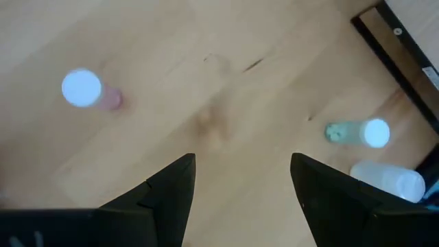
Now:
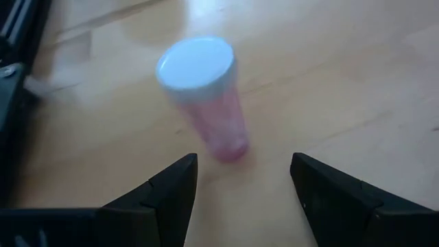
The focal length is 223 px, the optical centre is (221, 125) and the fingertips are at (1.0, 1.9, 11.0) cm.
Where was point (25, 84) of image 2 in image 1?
out of view
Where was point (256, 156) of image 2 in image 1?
[132, 105]
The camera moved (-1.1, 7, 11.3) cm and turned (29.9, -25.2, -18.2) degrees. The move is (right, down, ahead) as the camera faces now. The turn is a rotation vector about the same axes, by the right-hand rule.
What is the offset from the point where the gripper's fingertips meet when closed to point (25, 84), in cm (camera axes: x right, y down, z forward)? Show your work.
Match in image 1: out of view, so can't triangulate
Estimated depth ≈ 16.9 cm
Right of the camera ≈ -15.1 cm
Down from the camera ≈ -3.1 cm
From the fingertips = (right, down, depth) - fingertips = (-15.1, -3.1, 16.9) - (1.0, 1.9, 11.0) = (-16.1, -5.0, 5.9) cm
Between the fingers? no
